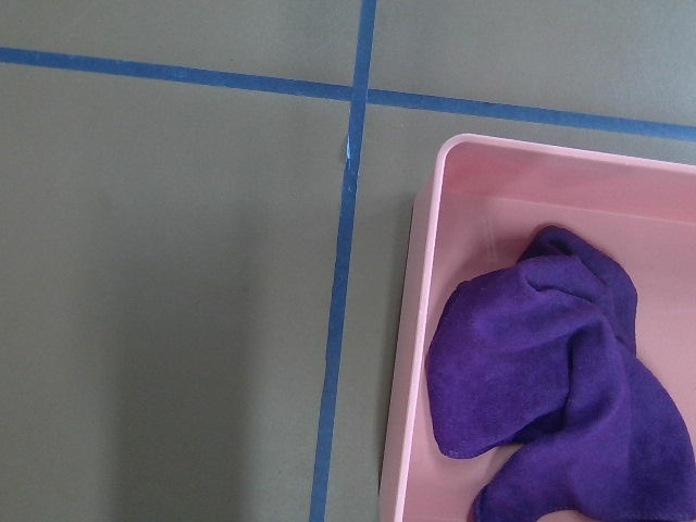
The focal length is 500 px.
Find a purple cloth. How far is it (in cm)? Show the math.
Pixel: (544, 360)
Edge pixels: (436, 441), (643, 364)
Size in pixels = sqrt((643 - 436)^2 + (441 - 364)^2) = 221 px
True size: about 14.5 cm
Depth = focal length * true size / size in pixels = 500 * 14.5 / 221 = 32.8 cm
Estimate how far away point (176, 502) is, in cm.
33.1
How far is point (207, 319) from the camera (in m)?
0.331
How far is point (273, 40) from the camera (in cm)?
33.9
